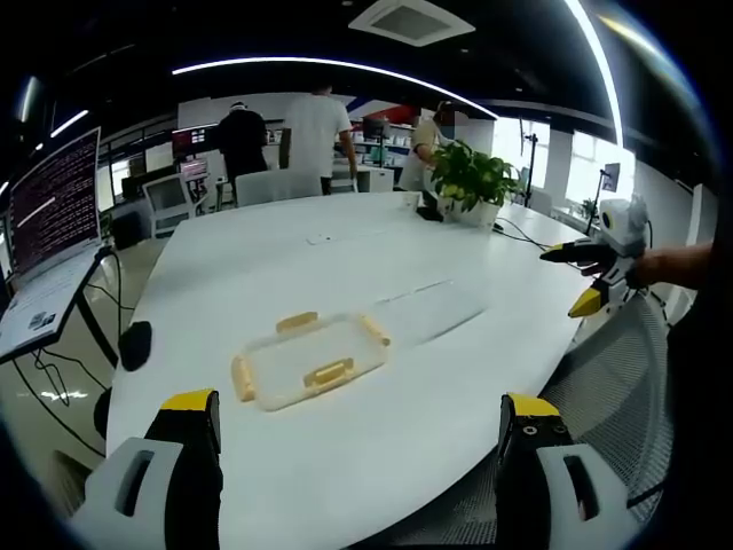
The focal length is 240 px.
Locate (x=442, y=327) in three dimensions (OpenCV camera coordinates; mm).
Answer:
(125, 68, 361)

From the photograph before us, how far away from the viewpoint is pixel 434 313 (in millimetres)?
390

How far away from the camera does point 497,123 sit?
472.7 centimetres

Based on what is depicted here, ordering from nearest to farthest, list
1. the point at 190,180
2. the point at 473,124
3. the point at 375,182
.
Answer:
the point at 190,180 → the point at 375,182 → the point at 473,124

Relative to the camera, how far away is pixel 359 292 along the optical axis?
43.2 centimetres

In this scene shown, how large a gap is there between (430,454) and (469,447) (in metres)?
0.04

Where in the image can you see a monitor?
(52, 202)

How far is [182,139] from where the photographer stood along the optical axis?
2075mm

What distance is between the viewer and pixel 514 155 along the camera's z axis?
4537mm

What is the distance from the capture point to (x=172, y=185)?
5.112ft

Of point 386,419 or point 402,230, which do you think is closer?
point 386,419

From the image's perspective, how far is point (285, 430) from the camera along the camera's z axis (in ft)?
0.68

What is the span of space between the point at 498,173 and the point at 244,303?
0.86 meters

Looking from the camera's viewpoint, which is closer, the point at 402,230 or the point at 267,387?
the point at 267,387

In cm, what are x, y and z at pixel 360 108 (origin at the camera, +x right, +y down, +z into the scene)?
(-6.2, -461.9, 520.4)

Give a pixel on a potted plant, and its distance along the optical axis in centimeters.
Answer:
(470, 178), 76.4 centimeters

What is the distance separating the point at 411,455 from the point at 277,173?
1.25 m

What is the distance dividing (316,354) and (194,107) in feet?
20.74

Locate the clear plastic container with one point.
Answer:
[307, 359]

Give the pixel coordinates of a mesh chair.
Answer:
[619,366]

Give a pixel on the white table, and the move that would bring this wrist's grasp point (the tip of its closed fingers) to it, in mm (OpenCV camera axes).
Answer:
(344, 252), offset (-42, -124, 453)

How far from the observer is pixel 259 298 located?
1.317 feet
